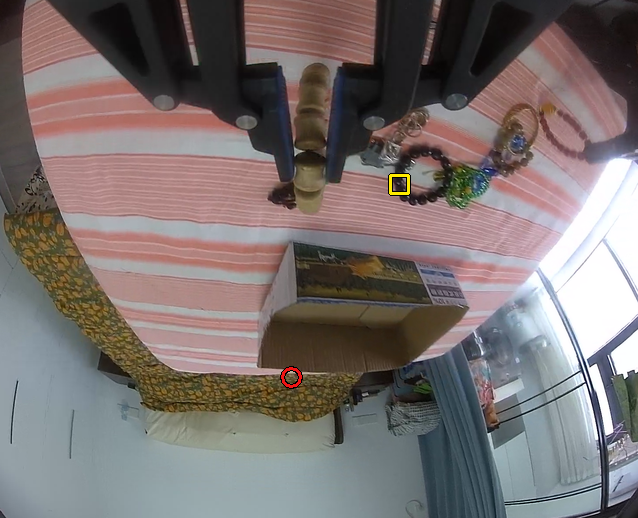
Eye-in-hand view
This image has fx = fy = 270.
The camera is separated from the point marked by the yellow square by 27.3 centimeters.
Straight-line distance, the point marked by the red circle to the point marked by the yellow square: 172.9 centimeters.
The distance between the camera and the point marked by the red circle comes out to 172.7 centimeters.
